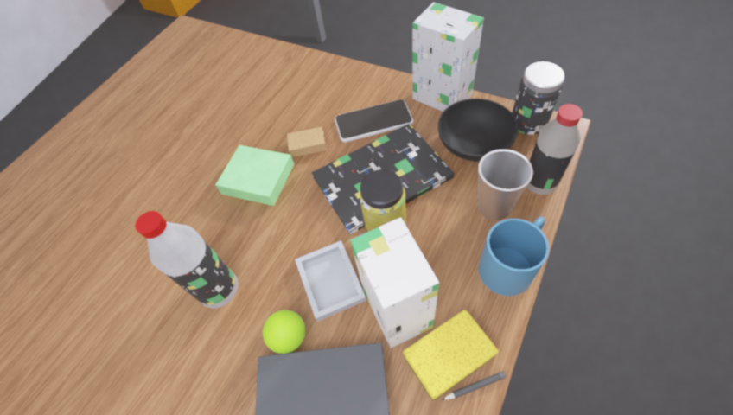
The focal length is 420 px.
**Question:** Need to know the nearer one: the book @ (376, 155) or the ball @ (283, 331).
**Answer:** ball

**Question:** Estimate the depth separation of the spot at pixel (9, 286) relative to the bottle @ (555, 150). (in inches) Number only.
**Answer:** 3.6

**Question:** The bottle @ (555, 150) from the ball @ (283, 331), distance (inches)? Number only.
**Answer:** 17.7

